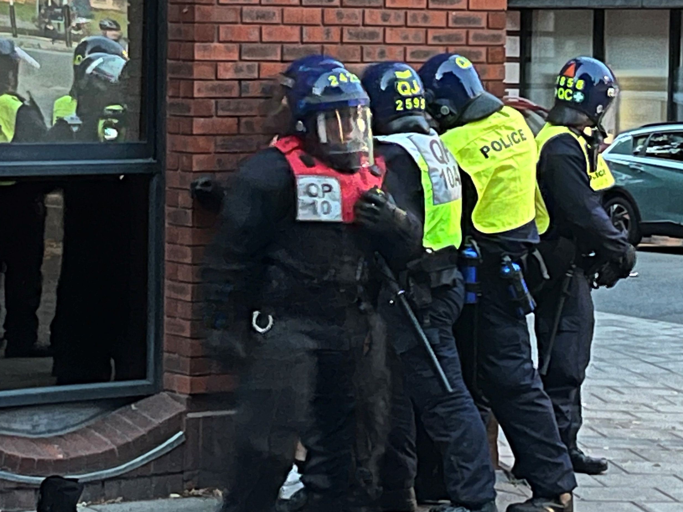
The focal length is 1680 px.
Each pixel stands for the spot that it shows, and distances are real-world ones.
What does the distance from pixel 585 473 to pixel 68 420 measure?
2612mm

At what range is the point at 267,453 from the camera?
18.8ft

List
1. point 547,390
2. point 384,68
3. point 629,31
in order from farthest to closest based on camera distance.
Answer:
point 629,31 → point 547,390 → point 384,68

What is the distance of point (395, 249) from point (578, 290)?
2.51 metres

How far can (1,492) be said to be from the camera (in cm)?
686

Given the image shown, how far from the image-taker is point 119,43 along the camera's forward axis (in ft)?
23.8

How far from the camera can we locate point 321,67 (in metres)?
5.78

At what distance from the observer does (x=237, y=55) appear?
7.20 metres

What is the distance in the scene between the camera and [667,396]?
33.9 feet

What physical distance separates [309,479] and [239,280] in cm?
106

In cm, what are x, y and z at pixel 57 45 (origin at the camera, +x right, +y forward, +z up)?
(-121, 714, 89)

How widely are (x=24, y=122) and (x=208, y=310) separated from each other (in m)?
1.81

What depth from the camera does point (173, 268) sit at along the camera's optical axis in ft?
24.1

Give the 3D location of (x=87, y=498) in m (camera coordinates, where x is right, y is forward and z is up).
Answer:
(-1.07, 7.11, -1.02)

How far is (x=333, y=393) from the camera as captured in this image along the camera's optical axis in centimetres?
582

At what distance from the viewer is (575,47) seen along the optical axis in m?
28.4

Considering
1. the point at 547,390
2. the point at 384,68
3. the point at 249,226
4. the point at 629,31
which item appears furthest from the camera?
the point at 629,31

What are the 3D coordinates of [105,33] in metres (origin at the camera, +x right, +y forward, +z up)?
(-1.01, 7.23, 0.96)

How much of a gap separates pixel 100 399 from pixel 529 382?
6.14 ft

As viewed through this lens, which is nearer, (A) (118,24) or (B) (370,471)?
(B) (370,471)

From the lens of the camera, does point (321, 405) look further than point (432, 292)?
No

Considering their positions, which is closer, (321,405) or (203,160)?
(321,405)

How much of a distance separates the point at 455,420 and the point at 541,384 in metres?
0.56
